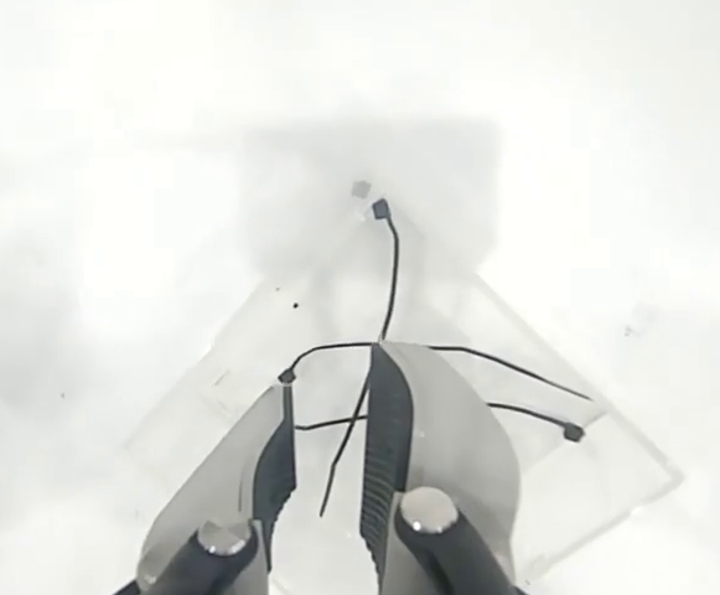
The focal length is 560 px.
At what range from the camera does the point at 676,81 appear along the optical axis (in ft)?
0.466

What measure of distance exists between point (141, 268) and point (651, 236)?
0.462 ft

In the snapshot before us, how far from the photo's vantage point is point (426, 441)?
9.5 centimetres

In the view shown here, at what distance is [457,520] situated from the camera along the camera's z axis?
8.2 centimetres

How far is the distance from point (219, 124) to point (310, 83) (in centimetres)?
2.7

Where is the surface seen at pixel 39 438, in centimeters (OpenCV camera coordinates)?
(-11.5, 5.1, 18.2)

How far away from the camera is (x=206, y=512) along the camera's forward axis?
0.287ft

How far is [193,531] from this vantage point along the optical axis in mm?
84

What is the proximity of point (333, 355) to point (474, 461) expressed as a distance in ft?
0.241

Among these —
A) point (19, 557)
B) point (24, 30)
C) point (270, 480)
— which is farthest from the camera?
point (19, 557)

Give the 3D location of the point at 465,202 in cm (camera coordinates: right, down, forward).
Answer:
(2.7, -2.3, 15.2)

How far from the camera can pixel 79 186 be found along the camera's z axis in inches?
6.61

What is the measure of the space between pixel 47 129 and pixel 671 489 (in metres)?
0.207

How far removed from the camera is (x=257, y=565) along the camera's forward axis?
79mm

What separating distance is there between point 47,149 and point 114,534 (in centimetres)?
13.1

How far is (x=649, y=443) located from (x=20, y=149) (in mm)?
202

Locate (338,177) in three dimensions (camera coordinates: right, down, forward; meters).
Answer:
(-0.007, -0.030, 0.156)

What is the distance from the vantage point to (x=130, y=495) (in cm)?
18.0

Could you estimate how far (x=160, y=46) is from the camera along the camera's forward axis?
6.26 inches

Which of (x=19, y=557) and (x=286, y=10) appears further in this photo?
(x=19, y=557)

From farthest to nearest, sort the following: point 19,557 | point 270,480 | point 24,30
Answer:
point 19,557, point 24,30, point 270,480

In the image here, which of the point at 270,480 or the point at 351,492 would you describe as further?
the point at 351,492
